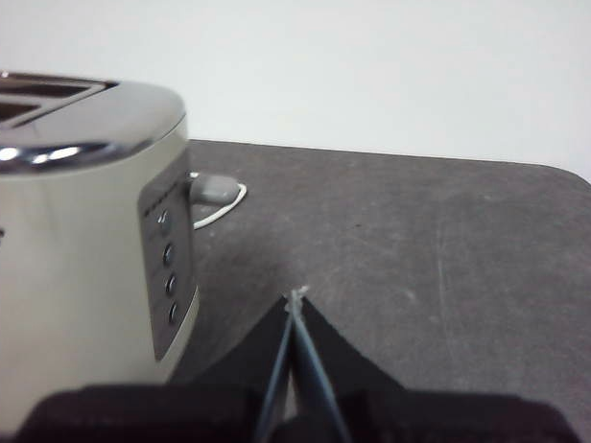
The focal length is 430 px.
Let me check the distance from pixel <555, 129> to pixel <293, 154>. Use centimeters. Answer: They're about 43.3 centimeters apart.
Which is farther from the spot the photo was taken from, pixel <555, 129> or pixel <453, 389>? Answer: Pixel <555, 129>.
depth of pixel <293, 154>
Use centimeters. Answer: 74.3 centimeters from the camera.
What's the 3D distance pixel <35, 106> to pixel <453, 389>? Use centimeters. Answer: It comes to 31.1 centimeters.
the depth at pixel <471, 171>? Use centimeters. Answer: About 71.0 centimeters.
